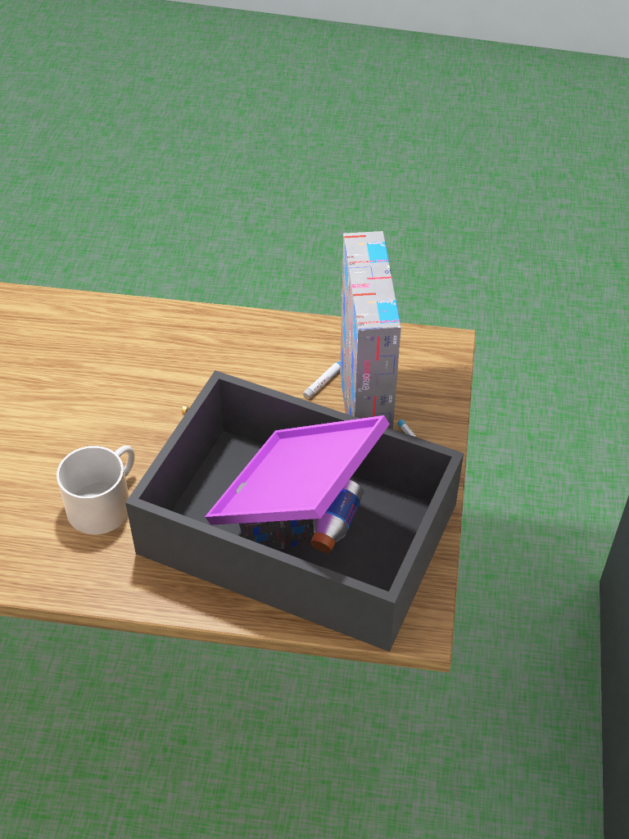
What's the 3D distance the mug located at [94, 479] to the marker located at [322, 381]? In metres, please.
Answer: About 0.38 meters, straight-line.
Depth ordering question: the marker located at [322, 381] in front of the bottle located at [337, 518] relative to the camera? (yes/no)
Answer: no
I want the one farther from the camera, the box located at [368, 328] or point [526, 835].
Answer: The farther one is point [526, 835].
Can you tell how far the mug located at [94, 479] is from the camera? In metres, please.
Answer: It's roughly 1.71 meters from the lens.
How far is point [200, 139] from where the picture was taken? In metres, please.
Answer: Close to 3.42 meters.
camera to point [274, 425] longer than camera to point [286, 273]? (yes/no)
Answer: no
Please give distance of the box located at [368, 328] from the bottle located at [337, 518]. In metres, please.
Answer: Just about 0.25 meters.
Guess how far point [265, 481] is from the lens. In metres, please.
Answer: 1.61 meters.
